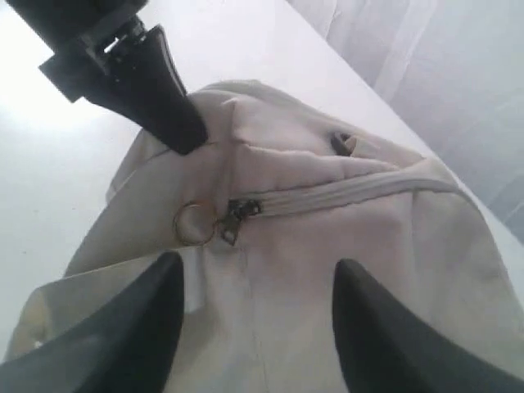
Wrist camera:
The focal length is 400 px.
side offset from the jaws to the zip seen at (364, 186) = Right 66 mm.
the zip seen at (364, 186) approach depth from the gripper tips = 131 mm.
